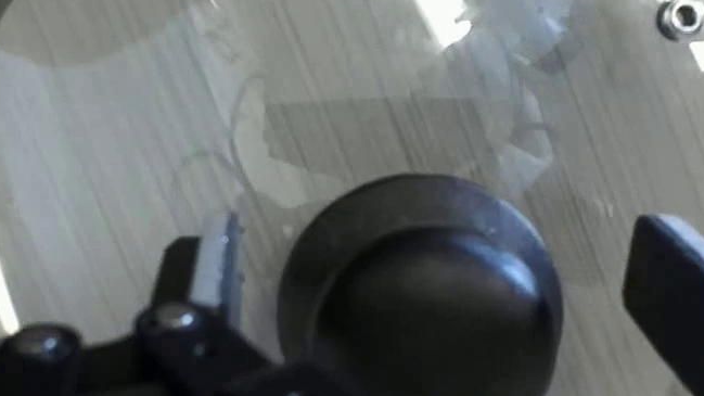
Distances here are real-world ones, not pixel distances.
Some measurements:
What distance separates the point at <478, 8> from the point at <80, 310>? A rough figure will do. About 13 cm
Say which is nearer to the lens: the point at <89, 129> or the point at <464, 192>. The point at <464, 192>
Report the depth value at the point at <80, 310>. A rough figure will do. About 21 cm
Please report the distance between the lens and the point at <478, 8>. A rough figure will do. About 20 cm
Estimate the distance from the camera to the point at <423, 42>. A rough figure will do. About 20 cm
